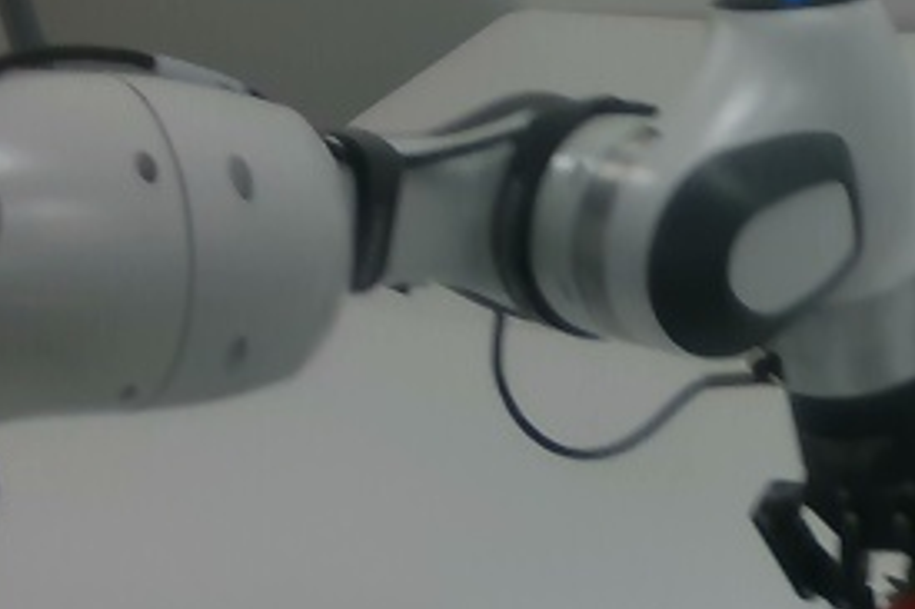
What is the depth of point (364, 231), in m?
0.81
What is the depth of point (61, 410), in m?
0.63
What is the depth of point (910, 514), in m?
0.96
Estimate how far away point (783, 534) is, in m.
1.00
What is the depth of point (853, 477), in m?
0.93
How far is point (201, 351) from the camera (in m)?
0.63
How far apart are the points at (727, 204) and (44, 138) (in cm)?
27.7
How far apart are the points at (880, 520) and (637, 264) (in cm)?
23.6
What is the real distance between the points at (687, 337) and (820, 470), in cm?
15.4
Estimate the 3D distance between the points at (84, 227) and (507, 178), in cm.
27.0
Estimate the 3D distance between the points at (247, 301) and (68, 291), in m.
0.06
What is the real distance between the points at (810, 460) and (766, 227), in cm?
17.2
